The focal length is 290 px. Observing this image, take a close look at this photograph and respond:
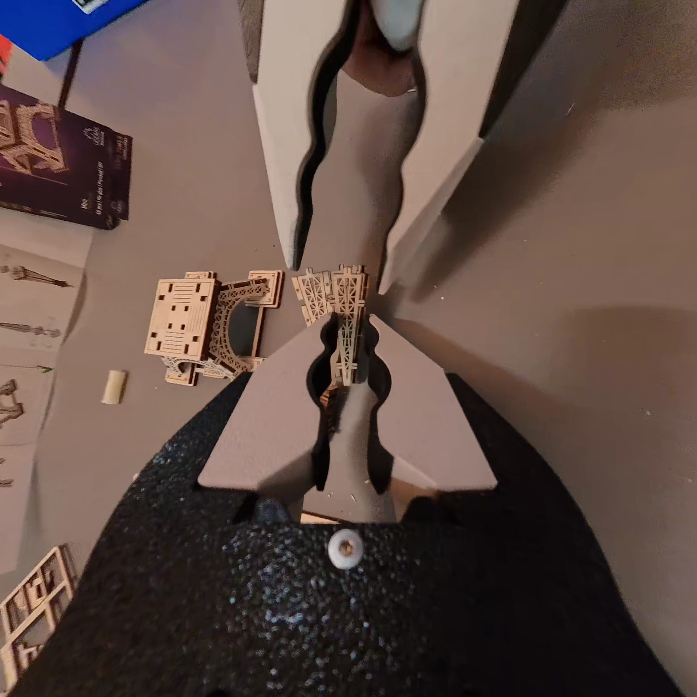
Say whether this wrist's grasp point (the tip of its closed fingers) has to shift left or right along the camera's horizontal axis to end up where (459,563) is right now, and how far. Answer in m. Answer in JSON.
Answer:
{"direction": "right", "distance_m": 0.018}

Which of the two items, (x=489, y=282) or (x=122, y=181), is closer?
(x=489, y=282)

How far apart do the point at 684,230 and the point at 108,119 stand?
45.9 cm

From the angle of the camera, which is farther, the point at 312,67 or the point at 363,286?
the point at 363,286

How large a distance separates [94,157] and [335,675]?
1.228 feet

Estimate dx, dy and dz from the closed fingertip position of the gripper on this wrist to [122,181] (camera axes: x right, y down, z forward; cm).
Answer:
(-20.4, -13.6, 11.1)

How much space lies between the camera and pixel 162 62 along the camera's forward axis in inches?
10.94

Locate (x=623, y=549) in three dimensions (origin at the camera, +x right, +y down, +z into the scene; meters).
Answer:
(0.111, 0.082, 0.119)

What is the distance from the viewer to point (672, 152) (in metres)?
0.13

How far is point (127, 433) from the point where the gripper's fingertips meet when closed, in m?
0.20

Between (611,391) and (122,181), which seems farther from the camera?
(122,181)

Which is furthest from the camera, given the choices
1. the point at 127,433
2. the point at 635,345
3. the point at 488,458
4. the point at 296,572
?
the point at 127,433

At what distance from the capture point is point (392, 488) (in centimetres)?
7.2

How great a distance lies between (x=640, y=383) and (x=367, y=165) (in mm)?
183

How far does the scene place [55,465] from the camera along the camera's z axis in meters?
0.24

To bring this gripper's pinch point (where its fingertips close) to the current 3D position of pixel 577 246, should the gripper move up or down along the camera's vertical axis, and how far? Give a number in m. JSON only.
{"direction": "up", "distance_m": 0.034}

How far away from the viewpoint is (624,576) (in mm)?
117

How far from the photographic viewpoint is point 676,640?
110 millimetres

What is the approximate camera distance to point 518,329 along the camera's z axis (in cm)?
14.3

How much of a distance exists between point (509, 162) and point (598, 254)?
6.6cm

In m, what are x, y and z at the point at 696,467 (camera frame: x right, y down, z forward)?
(0.137, 0.047, 0.115)

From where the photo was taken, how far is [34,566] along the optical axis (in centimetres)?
23.4

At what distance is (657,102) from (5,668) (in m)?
0.54

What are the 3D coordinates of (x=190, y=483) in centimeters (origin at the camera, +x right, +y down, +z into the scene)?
(-3.5, 3.0, 6.4)

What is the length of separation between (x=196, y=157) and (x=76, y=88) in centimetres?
23.8

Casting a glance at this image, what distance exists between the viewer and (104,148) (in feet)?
0.86

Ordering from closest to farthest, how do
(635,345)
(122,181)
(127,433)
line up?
(635,345) → (127,433) → (122,181)
